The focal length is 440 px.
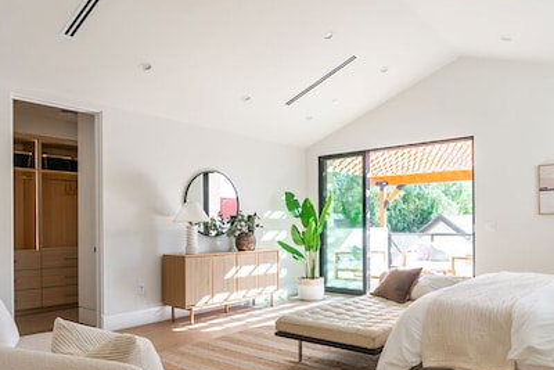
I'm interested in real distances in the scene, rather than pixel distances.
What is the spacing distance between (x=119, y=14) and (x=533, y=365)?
3912mm

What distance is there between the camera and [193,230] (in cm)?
552

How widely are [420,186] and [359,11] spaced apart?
3892 millimetres

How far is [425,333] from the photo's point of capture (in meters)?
2.59

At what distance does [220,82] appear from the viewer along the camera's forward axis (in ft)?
17.0

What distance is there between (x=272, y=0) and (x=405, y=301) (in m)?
2.96

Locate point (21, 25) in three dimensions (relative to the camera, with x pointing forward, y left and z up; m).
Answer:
(3.84, 2.01, 1.25)

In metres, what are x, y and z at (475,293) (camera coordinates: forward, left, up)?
(2.74, -1.32, -0.71)

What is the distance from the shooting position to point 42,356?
4.49 ft

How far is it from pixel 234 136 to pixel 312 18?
2464 millimetres

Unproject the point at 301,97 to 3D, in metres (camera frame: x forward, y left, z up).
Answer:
(5.81, -0.34, 1.12)

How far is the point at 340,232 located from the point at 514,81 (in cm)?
333

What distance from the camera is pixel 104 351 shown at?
4.93 ft

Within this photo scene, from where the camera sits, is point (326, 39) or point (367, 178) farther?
point (367, 178)

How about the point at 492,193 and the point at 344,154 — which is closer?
the point at 492,193

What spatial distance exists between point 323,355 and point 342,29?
322cm

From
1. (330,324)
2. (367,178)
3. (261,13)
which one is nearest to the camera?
(330,324)

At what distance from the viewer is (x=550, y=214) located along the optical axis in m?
4.75

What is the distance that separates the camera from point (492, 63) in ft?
17.6

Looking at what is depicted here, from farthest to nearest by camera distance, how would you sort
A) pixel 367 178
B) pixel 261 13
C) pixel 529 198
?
pixel 367 178, pixel 529 198, pixel 261 13

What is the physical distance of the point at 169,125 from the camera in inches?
225

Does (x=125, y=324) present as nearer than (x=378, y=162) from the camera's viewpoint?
Yes

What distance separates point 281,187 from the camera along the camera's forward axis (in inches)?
276
